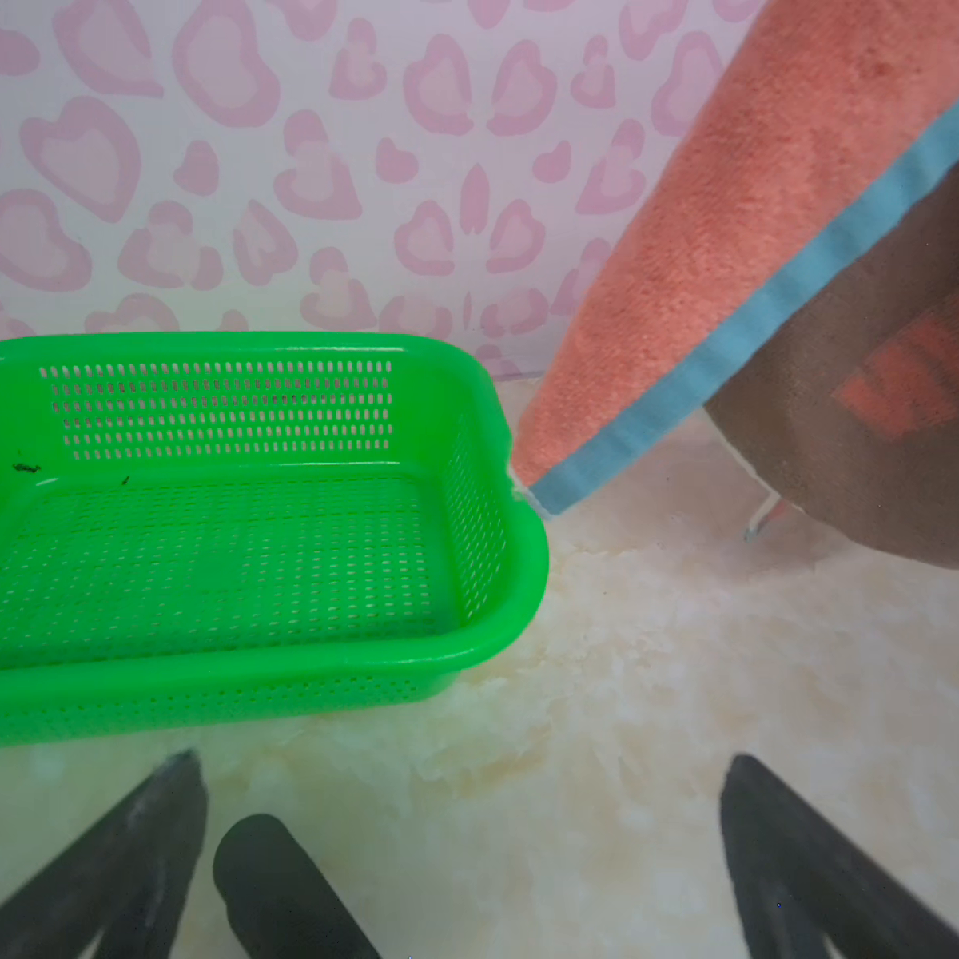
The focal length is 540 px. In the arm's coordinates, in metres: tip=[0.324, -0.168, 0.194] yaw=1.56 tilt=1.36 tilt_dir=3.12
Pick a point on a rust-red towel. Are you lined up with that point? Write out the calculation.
Rust-red towel: pixel (747, 248)
Spot straight below the gripper: below the picture
Gap right in the picture ≈ 0.076 m
Gap up in the picture ≈ 0.105 m
Picture right, in the arm's axes = (cos(yaw), sin(yaw)) = (cos(1.56), sin(1.56)) = (0.011, 1.000)
Picture up, in the arm's axes = (-sin(yaw), cos(yaw)) = (-1.000, 0.011)
Move = gap right × picture right + gap up × picture up = 0.076 × (0.011, 1.000) + 0.105 × (-1.000, 0.011) = (-0.104, 0.077) m
New position = tip + move = (0.324, -0.168) + (-0.104, 0.077) = (0.220, -0.091) m
Distance to move = √((-0.104)² + 0.077²) = 0.129 m
Lined up (within 0.02 m)? 0.129 ≥ 0.02, so no
